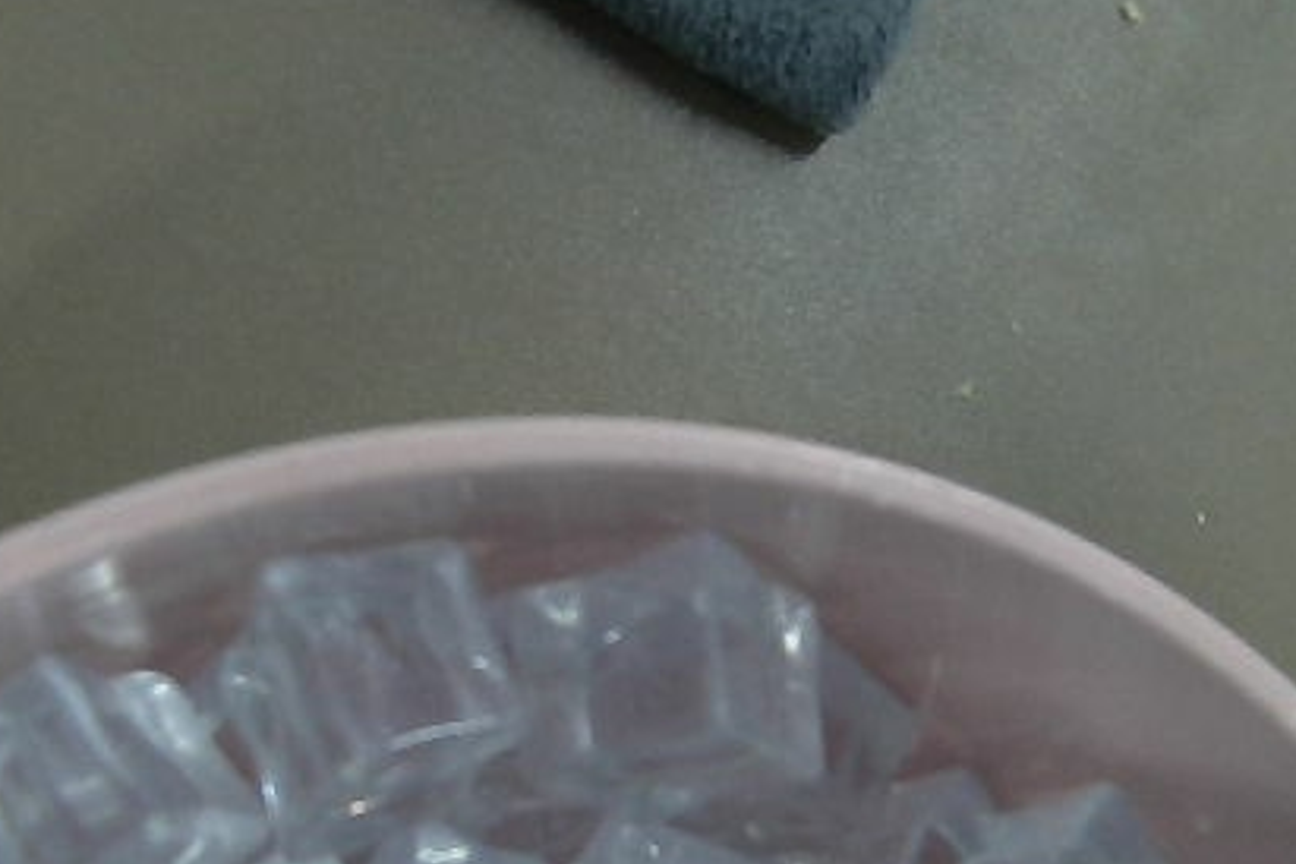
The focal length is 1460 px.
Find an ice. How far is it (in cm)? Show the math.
Location: (373, 723)
Opposite edges: (240, 733), (494, 640)
Apparent span = sqrt((494 - 240)^2 + (733 - 640)^2) = 270 px
Real span: about 3.0 cm
Distance = focal length * real span / apparent span = 1460 * 3.0 / 270 = 16.2 cm
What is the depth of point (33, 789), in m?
0.150
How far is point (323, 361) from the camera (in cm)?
20.3
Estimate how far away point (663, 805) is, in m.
0.170
